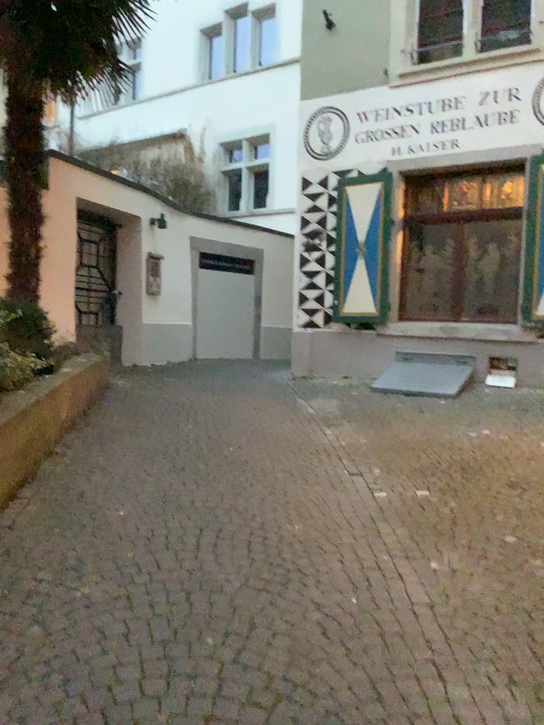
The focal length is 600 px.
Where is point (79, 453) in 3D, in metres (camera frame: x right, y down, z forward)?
(-1.32, 0.68, 4.13)

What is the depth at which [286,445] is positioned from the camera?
15.8ft

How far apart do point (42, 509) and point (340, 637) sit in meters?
1.71

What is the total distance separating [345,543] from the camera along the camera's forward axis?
3008 millimetres

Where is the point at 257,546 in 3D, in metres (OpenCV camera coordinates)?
(-0.06, 0.92, 2.88)

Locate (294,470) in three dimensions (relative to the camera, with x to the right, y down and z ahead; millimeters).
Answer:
(165, 801, 4160)

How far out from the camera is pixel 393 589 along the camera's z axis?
259cm

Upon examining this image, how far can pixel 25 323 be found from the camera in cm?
457

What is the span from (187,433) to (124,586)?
2557 millimetres

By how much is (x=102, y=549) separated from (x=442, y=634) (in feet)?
4.87

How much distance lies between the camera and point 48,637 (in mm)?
2031

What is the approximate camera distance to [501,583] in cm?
265

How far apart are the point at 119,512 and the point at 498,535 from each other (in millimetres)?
1999

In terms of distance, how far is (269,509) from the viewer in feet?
11.0

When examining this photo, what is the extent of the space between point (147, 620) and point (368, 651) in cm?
80

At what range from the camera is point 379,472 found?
4.20 m

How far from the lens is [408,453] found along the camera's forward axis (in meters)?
4.70
